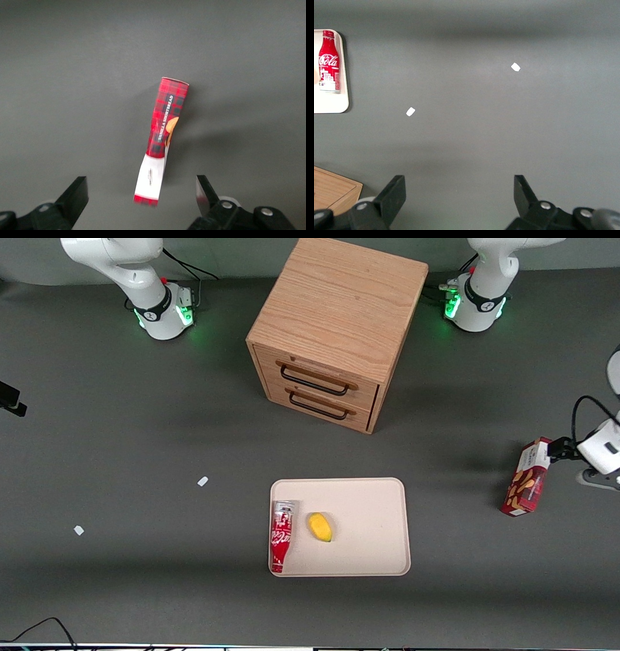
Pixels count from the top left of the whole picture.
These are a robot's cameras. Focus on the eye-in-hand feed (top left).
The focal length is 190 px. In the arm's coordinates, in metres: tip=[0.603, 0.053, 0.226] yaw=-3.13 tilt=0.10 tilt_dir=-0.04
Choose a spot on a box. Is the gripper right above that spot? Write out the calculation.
Box: pixel (165, 126)
Spot straight below the gripper: (153, 139)
Error right in the image ≈ 0.018 m
Error up in the image ≈ 0.020 m
Image right, in the arm's axes = (cos(yaw), sin(yaw)) = (cos(-3.13), sin(-3.13)) = (-1.000, -0.012)
Image up, in the arm's axes = (-sin(yaw), cos(yaw)) = (0.012, -1.000)
Move = error right × image right + error up × image up = 0.018 × (-1.000, -0.012) + 0.020 × (0.012, -1.000) = (-0.018, -0.020) m
Goal = tip + move = (0.603, 0.053) + (-0.018, -0.020) = (0.585, 0.033) m
Distance to move = √((-0.018)² + (-0.020)²) = 0.027 m
Lined up (within 0.02 m)? 0.027 ≥ 0.02, so no
